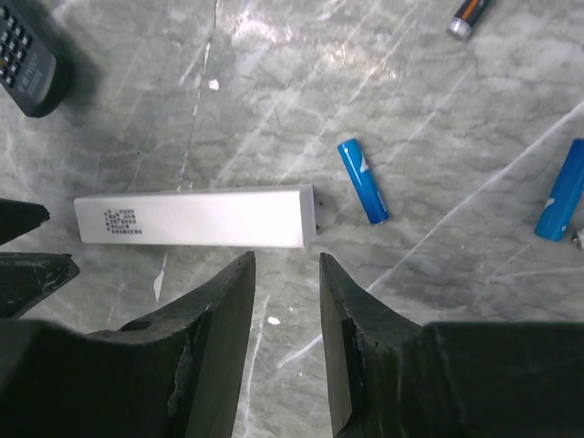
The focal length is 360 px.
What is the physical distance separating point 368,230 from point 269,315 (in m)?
0.083

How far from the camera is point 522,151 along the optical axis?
0.511ft

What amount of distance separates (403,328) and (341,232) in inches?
4.78

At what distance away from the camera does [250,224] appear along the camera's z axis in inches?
7.18

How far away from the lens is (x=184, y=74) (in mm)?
204

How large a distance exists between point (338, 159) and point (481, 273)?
9.0 centimetres

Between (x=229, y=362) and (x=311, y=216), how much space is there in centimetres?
9.7

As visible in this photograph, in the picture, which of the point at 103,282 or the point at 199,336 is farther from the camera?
the point at 103,282

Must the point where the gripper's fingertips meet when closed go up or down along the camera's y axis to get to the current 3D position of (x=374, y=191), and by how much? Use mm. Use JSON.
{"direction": "up", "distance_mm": 31}

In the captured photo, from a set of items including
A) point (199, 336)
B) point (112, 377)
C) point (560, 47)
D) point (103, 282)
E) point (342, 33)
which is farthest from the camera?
point (103, 282)

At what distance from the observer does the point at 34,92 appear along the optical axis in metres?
0.214

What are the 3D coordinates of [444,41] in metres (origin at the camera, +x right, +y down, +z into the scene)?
(0.064, -0.077, 0.157)

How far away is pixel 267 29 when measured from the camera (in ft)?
0.598

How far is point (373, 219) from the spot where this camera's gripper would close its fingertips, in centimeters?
5.3

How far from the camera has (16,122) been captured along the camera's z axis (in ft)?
0.857

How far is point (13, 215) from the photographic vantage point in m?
0.224

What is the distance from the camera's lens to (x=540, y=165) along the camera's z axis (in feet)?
0.507

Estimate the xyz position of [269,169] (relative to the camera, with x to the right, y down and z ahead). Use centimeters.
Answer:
(-1.6, -2.6, 19.9)

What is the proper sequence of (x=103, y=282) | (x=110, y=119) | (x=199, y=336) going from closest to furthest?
1. (x=199, y=336)
2. (x=110, y=119)
3. (x=103, y=282)

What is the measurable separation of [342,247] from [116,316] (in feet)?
0.619

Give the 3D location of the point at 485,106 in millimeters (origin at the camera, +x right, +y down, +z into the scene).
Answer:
(82, -49, 157)

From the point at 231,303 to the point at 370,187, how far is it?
0.316 feet

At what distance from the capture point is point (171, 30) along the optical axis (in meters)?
0.201

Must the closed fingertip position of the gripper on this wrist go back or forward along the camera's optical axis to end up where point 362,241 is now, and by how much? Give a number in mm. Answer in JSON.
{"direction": "forward", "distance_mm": 41}

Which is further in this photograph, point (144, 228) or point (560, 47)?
point (144, 228)

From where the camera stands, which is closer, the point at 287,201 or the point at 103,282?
the point at 287,201

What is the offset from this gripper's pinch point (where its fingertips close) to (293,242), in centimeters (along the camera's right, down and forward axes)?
(0.3, -0.6, 2.7)
